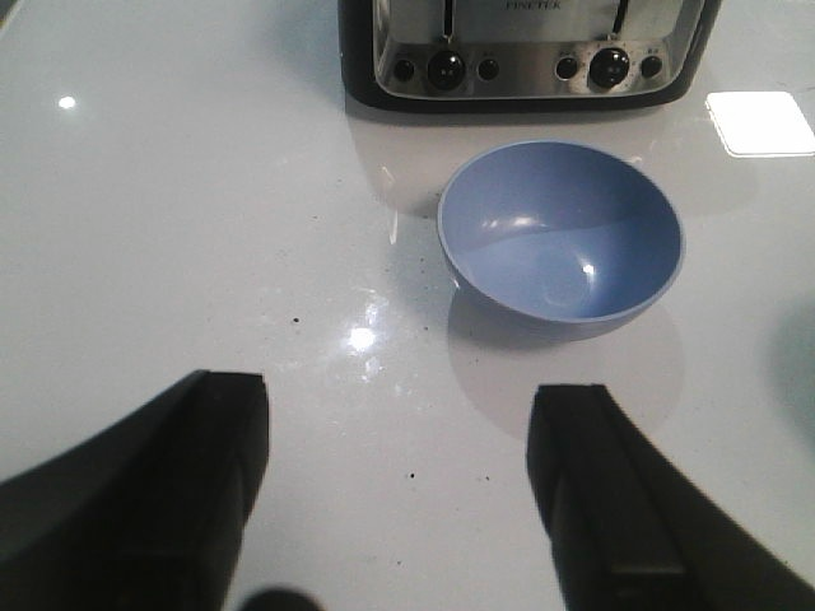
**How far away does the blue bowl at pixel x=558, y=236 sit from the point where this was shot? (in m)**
Approx. 0.407 meters.

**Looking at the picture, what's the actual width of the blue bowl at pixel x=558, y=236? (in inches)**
Approx. 5.2 inches.

